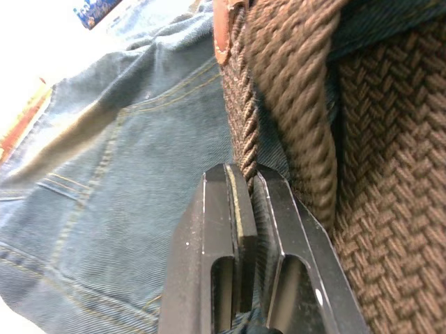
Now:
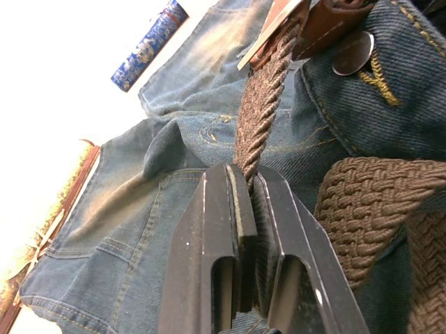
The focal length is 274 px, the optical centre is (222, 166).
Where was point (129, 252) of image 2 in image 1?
[78, 190]
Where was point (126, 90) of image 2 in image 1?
[90, 28]
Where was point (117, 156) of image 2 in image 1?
[72, 95]
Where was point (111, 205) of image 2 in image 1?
[60, 143]
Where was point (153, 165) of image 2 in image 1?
[113, 99]
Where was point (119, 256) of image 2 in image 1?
[65, 194]
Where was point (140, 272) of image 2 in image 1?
[89, 208]
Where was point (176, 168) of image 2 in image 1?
[137, 100]
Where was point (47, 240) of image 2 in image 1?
out of view
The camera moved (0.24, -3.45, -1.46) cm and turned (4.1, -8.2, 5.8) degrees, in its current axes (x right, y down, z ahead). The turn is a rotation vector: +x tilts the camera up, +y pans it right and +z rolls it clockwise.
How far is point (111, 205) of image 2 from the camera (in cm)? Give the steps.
In image 1: (60, 143)
Lens distortion: small
With the camera's turn undone = (60, 143) rotated by (-4.1, 8.2, -5.8) degrees = (109, 177)
Shift in y = 177 − 205 = -28 px
Pixels from centre = 177 − 166 = 11 px
Depth = (focal length × move down − pixels from centre × move ahead) ÷ shift = (274 × (-3.45) − 11 × (-1.46)) ÷ (-28) = (-945.3 − (-16.06)) ÷ (-28) = -929.24 ÷ (-28) = 33.2 cm
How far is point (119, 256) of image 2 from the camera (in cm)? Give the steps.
In image 1: (65, 194)
Lens distortion: small
With the camera's turn undone = (65, 194) rotated by (-4.1, 8.2, -5.8) degrees = (116, 224)
Shift in y = 224 − 256 = -32 px
Pixels from centre = 224 − 166 = 58 px
Depth = (focal length × move down − pixels from centre × move ahead) ÷ shift = (274 × (-3.45) − 58 × (-1.46)) ÷ (-32) = (-945.3 − (-84.68)) ÷ (-32) = -860.62 ÷ (-32) = 26.9 cm
